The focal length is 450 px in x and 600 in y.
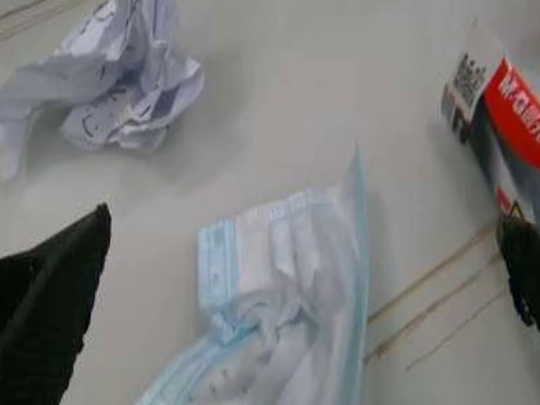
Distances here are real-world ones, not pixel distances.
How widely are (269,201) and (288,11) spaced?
12.4 cm

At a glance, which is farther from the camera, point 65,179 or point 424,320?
point 65,179

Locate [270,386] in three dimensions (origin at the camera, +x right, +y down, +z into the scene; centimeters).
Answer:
(0.0, 5.1, 16.5)

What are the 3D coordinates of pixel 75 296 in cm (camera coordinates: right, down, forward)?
(-4.3, 1.5, 9.5)

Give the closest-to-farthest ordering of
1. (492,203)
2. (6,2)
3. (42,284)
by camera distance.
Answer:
(42,284) → (492,203) → (6,2)

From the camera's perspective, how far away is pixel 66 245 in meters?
0.094

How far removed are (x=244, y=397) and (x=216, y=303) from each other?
0.116ft

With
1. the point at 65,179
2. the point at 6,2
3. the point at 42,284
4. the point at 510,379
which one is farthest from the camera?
the point at 6,2

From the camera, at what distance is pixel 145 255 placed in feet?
0.714

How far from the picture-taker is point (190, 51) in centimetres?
29.9

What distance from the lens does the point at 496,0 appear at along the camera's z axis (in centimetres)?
25.5

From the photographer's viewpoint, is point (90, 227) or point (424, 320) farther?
point (424, 320)

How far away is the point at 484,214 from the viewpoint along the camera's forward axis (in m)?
0.189

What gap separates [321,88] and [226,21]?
9.4 centimetres

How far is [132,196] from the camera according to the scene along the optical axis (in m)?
0.241

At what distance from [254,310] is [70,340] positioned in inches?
3.81

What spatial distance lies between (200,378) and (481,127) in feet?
0.456

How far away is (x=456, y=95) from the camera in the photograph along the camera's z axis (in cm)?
20.4

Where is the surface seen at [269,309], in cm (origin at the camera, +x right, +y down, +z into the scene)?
(0.0, 3.3, 18.1)

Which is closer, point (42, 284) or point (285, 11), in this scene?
point (42, 284)

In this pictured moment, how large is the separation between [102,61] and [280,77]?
0.103 metres

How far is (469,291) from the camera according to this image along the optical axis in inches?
6.84

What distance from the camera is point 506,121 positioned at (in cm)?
17.6
